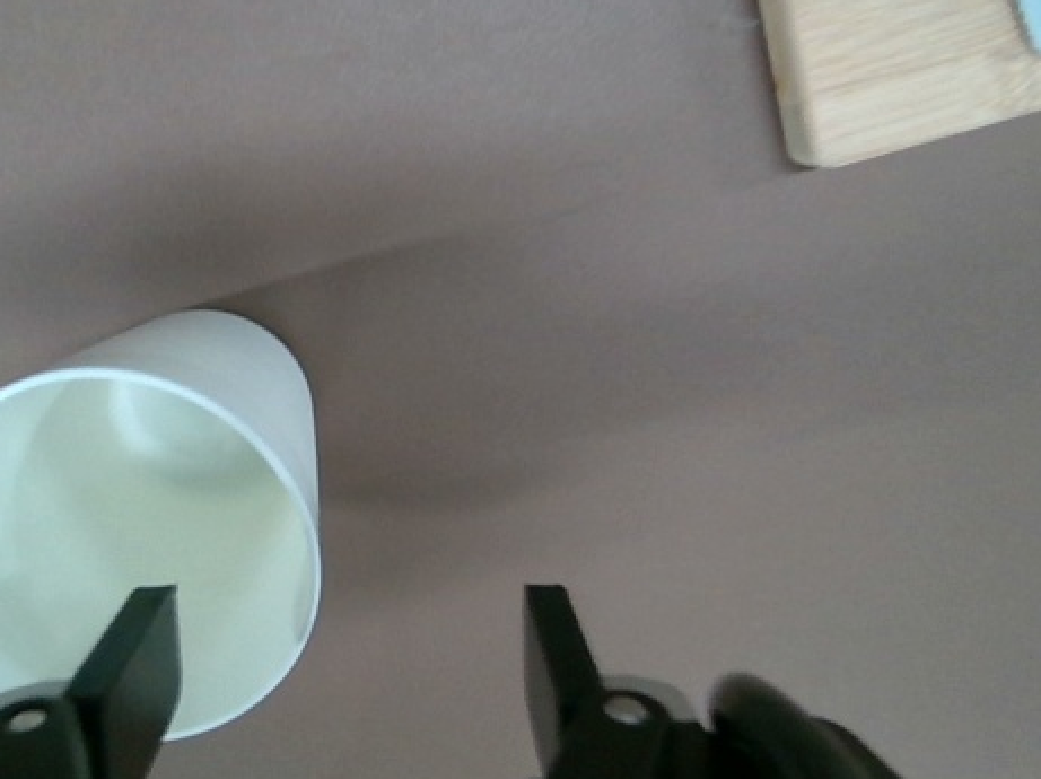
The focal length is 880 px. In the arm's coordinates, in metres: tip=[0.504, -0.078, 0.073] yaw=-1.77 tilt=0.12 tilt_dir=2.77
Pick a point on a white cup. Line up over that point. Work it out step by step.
White cup: pixel (154, 461)
Where the gripper would land: (365, 453)
Gap right in the image ≈ -0.056 m
Gap up in the image ≈ 0.000 m
Image right, in the arm's axes = (cos(yaw), sin(yaw)) = (cos(-1.77), sin(-1.77)) = (-0.198, -0.980)
Image up, in the arm's axes = (-sin(yaw), cos(yaw)) = (0.980, -0.198)
Move = gap right * image right + gap up * image up = -0.056 * (-0.198, -0.980) + 0.000 * (0.980, -0.198) = (0.011, 0.055) m
Target = tip + move = (0.504, -0.078) + (0.011, 0.055) = (0.515, -0.023) m
Distance to move = sqrt(0.011^2 + 0.055^2) = 0.056 m
Lined up before moving (within 0.02 m)? 0.056 >= 0.02, so no
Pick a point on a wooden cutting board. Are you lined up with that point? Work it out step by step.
Wooden cutting board: pixel (897, 39)
Where the gripper would land: (365, 453)
Gap right in the image ≈ 0.125 m
Gap up in the image ≈ 0.107 m
Image right, in the arm's axes = (cos(yaw), sin(yaw)) = (cos(-1.77), sin(-1.77)) = (-0.198, -0.980)
Image up, in the arm's axes = (-sin(yaw), cos(yaw)) = (0.980, -0.198)
Move = gap right * image right + gap up * image up = 0.125 * (-0.198, -0.980) + 0.107 * (0.980, -0.198) = (0.080, -0.144) m
Target = tip + move = (0.504, -0.078) + (0.080, -0.144) = (0.584, -0.222) m
Distance to move = sqrt(0.080^2 + (-0.144)^2) = 0.165 m
Lined up (within 0.02 m)? 0.165 >= 0.02, so no
